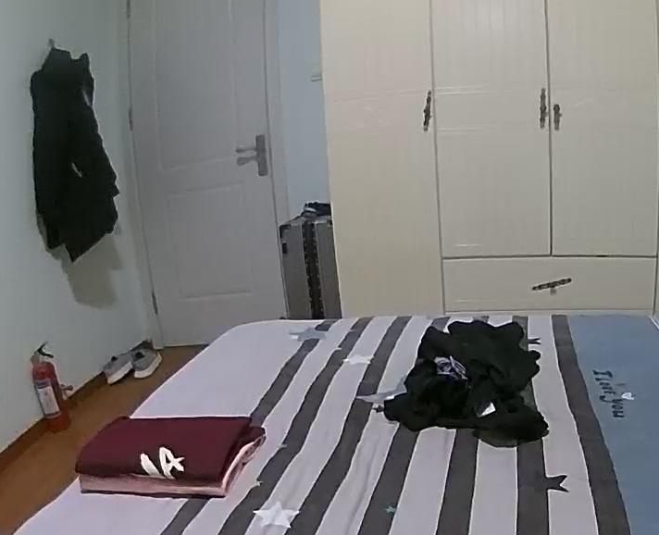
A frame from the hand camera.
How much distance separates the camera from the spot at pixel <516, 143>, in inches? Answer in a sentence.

In this image, the depth of the spot at pixel <516, 143> is roughly 79.4 in.

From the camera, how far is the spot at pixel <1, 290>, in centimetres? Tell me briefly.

The depth of the spot at pixel <1, 290> is 224.2 cm.

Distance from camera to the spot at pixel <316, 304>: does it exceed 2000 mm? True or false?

true

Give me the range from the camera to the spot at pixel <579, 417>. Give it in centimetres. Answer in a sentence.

From where the picture was taken, the spot at pixel <579, 417> is about 91.8 cm away.

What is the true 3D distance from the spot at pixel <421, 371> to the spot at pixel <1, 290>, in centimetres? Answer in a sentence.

A string stretched from the spot at pixel <421, 371> to the spot at pixel <1, 290> would measure 199.6 cm.

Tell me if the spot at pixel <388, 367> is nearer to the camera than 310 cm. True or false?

true

